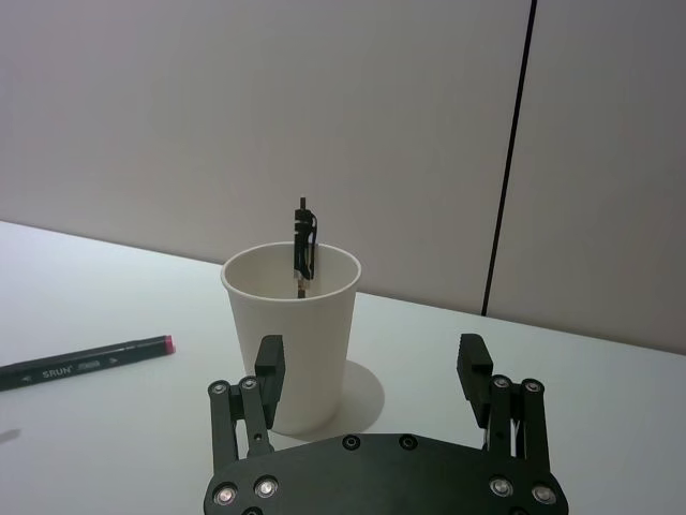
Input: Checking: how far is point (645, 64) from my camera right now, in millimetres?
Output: 314
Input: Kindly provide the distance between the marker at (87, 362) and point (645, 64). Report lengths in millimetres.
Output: 493
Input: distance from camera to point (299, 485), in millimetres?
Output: 106
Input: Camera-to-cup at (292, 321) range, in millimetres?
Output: 237
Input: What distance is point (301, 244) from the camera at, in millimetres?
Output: 297
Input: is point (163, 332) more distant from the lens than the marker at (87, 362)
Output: yes
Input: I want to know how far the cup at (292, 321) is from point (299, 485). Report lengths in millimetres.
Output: 135
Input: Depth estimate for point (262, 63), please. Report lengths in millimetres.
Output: 422
